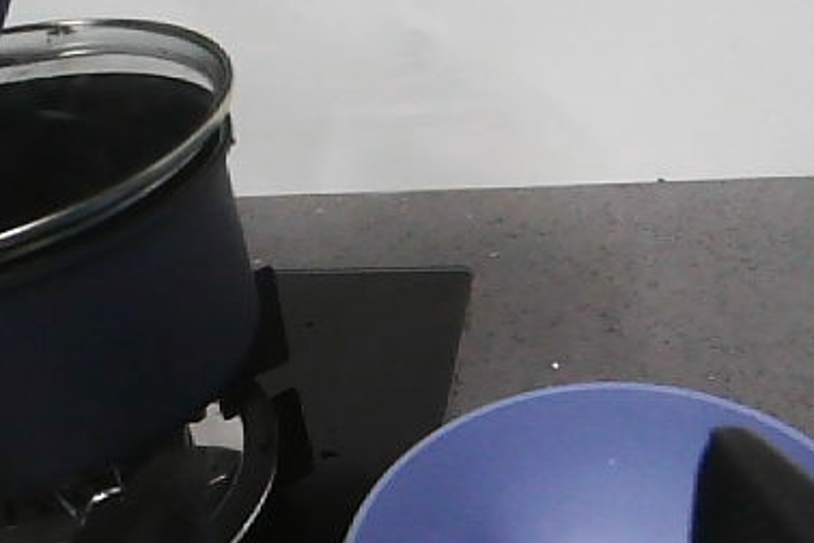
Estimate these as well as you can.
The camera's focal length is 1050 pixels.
What's the sideways correction so the jaws line up with the pot at <9, 291>? Write numbers in words. left by one hundred twenty-five millimetres
The pot at <9, 291>: how far in front of the fingers, along the direction the hand points? Write numbers in words. one hundred seventy-nine millimetres
